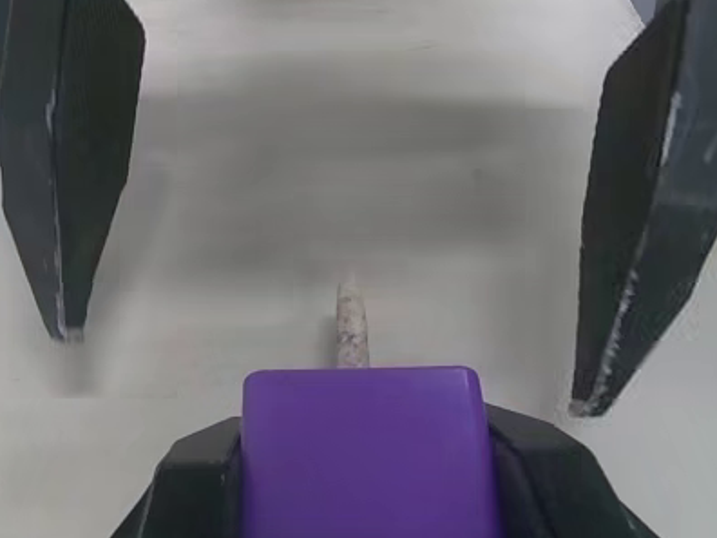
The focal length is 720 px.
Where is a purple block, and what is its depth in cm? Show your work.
Pixel: (373, 506)
Opposite edges: (242, 517), (496, 513)
Size in the image = sqrt((496 - 242)**2 + (517 - 513)**2) = 254 px
Actual size ~ 2.7 cm
Distance = focal length * actual size / size in the image = 720 * 2.7 / 254 = 7.7 cm
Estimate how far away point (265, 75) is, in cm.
15.8
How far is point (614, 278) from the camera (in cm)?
9.1
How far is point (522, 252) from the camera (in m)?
0.131
